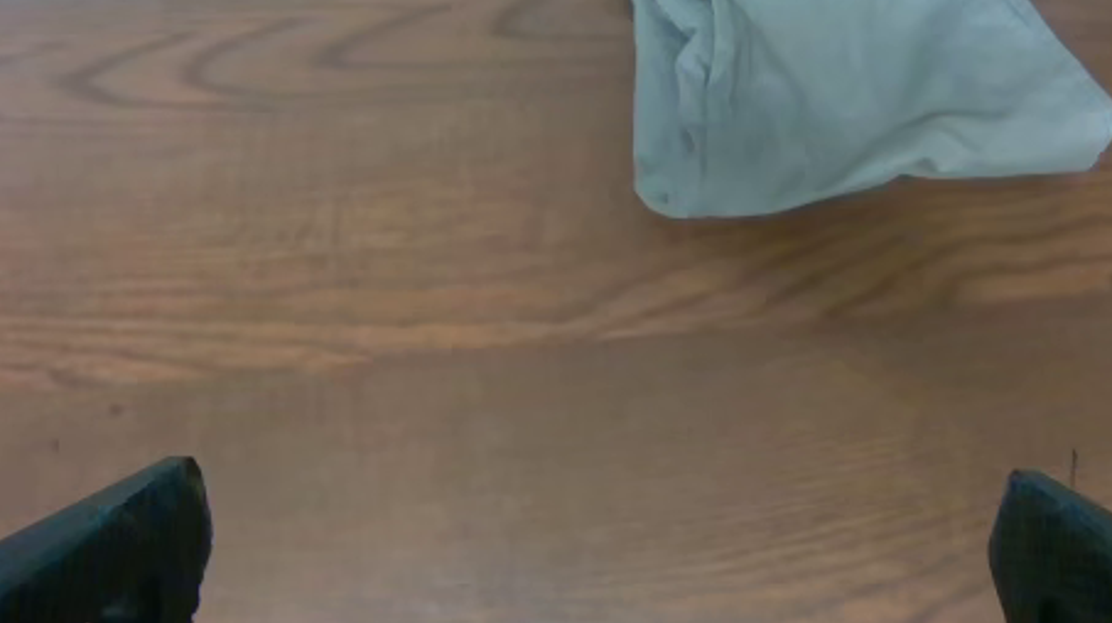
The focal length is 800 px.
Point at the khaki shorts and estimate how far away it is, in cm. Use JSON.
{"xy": [857, 64], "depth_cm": 53.8}
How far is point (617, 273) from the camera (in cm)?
51.4
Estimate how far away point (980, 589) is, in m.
0.422
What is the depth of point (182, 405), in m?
0.491
